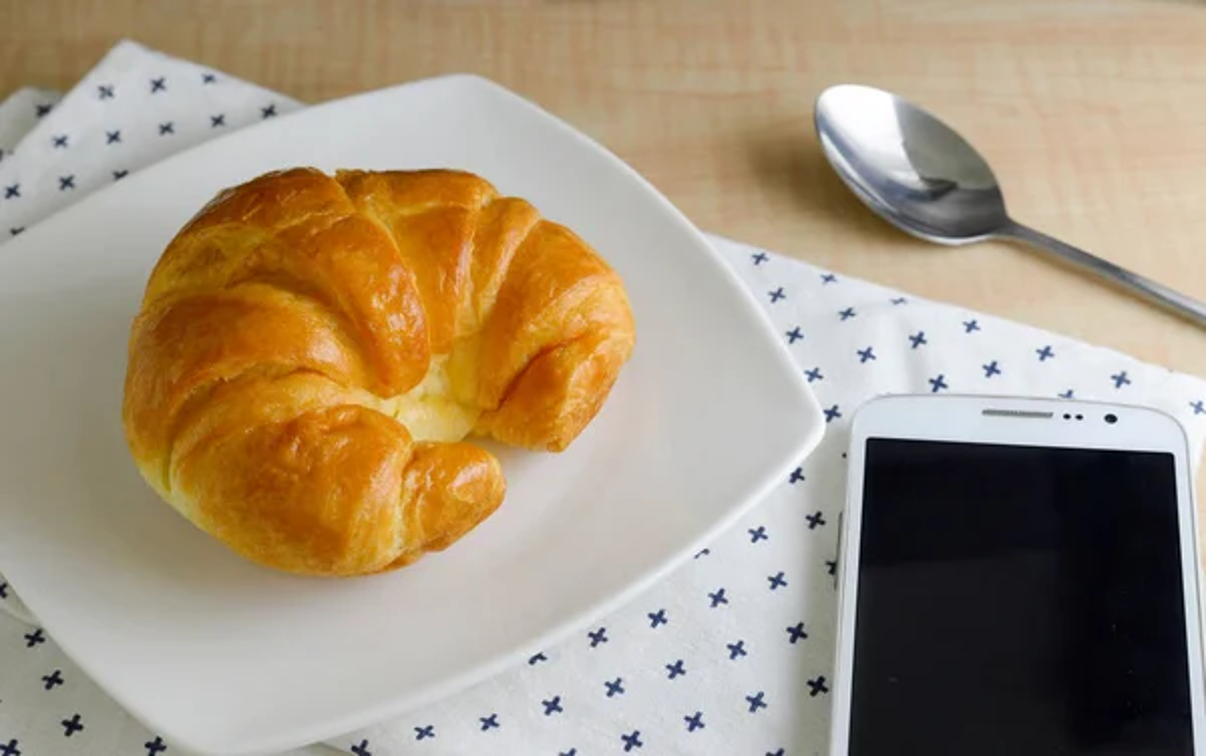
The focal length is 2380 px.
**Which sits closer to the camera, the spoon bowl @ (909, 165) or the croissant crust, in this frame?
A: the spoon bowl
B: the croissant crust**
B: the croissant crust

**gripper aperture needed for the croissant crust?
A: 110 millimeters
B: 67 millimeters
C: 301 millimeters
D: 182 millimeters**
A: 110 millimeters

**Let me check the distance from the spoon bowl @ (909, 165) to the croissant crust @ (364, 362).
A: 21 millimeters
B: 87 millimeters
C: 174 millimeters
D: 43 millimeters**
C: 174 millimeters

